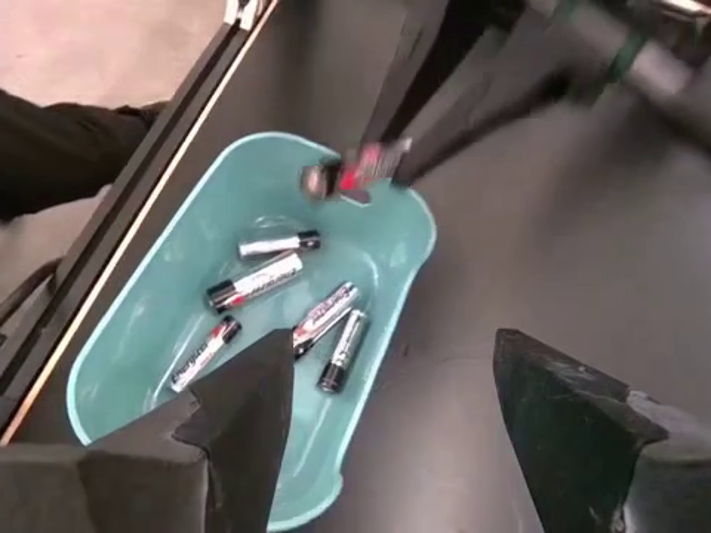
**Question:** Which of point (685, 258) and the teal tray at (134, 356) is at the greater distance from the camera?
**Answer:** Point (685, 258) is the farther one.

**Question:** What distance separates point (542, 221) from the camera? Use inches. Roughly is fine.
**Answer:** That's 12 in.

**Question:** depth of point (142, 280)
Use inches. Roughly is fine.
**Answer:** Close to 7 in.

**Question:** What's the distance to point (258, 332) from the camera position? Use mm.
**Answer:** It's 239 mm away.

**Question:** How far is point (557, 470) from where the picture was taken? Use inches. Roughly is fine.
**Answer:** 3 in or so.

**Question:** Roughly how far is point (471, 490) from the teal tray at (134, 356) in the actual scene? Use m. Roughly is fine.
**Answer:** About 0.16 m.

